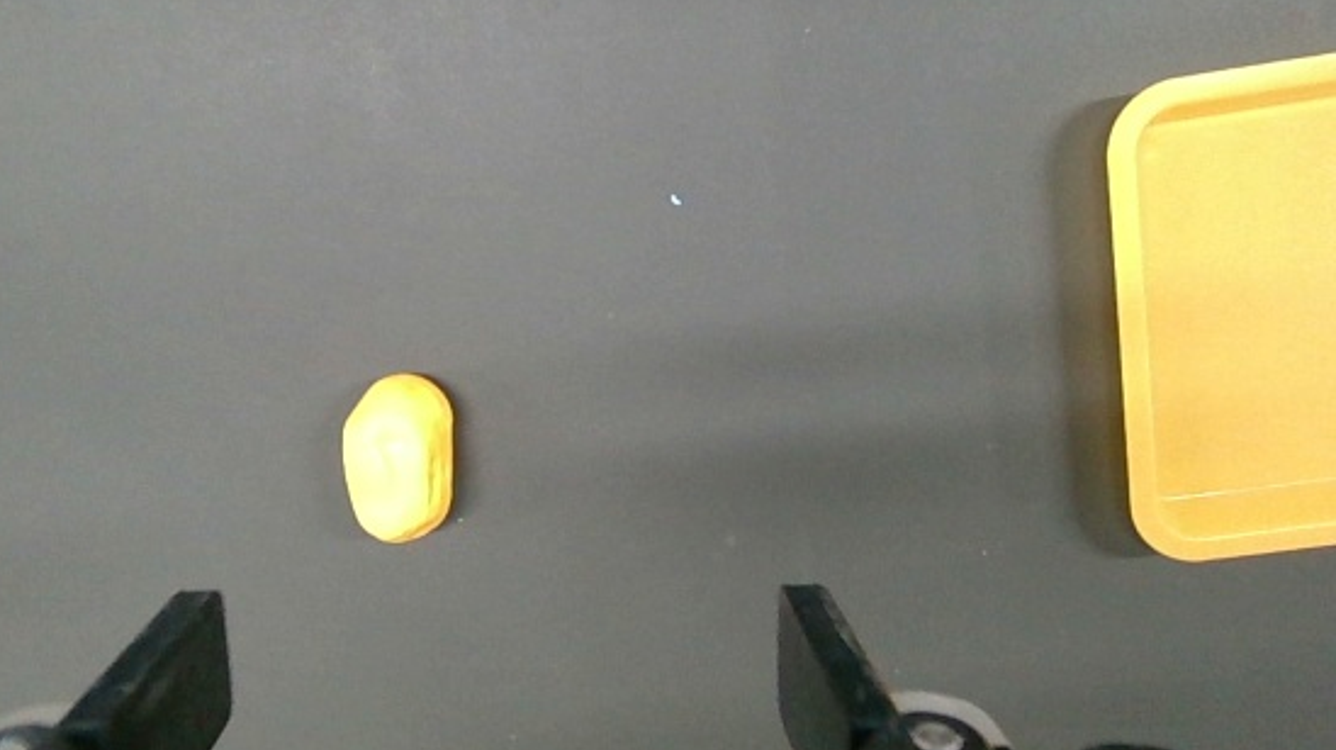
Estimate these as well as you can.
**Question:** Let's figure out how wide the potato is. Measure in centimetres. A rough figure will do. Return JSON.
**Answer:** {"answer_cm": 6}

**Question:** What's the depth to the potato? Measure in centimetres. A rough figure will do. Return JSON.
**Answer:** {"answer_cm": 50}

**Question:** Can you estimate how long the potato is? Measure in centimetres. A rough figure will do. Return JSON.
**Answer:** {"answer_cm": 9}

